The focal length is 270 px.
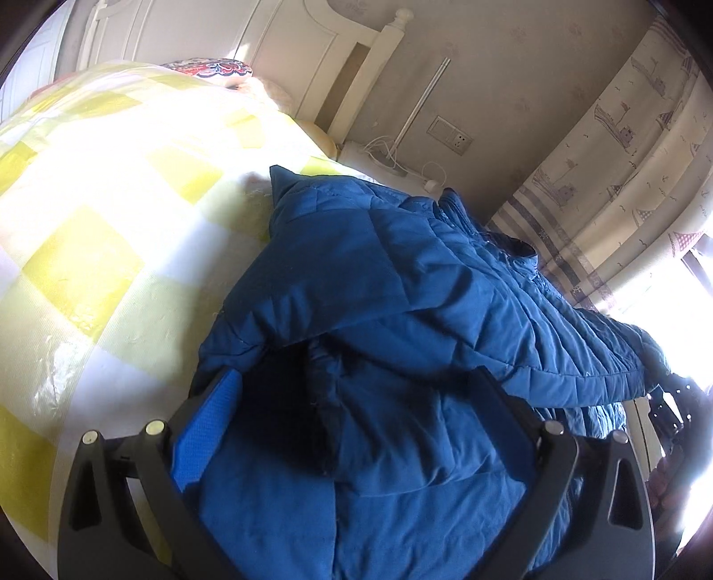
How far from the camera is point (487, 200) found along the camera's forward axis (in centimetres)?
104.4

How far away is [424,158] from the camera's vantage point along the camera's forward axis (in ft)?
3.102

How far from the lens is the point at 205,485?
0.074m

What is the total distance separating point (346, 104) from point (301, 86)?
0.175 m

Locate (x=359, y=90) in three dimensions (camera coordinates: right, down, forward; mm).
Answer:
(10, -679, 743)

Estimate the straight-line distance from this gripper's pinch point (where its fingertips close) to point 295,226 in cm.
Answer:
7.5

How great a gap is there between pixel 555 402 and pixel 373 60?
0.981 metres

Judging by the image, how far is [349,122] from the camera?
0.828m

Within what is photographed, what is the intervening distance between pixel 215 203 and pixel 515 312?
203mm

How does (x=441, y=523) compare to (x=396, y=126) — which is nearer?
(x=441, y=523)

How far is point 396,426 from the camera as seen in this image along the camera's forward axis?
0.299ft

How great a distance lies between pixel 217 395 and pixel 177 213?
12.7cm

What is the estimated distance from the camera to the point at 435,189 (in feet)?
3.049

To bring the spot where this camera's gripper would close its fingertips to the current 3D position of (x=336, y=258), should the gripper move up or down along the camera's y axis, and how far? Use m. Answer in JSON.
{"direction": "up", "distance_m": 0.049}

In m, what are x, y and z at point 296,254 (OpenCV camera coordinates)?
(-0.026, -0.017, 0.116)

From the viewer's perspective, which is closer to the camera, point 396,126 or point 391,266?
point 391,266

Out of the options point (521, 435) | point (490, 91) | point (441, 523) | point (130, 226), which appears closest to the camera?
point (521, 435)

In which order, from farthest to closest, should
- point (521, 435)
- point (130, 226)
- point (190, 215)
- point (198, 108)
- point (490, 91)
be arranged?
point (490, 91) > point (198, 108) > point (190, 215) > point (130, 226) > point (521, 435)

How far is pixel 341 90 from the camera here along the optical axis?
29.63 inches

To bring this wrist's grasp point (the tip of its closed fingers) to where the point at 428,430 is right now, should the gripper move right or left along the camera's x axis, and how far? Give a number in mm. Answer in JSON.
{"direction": "right", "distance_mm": 27}

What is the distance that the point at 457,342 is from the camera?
10.7cm

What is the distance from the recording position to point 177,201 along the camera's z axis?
150 mm

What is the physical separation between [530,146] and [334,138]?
786mm

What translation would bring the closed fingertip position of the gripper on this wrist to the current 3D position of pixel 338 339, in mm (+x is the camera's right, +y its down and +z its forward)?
(-7, -18, -28)

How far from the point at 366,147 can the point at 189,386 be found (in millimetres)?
979

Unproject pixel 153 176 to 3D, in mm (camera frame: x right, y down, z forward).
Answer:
(-137, -79, 137)

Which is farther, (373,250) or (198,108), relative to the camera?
(198,108)
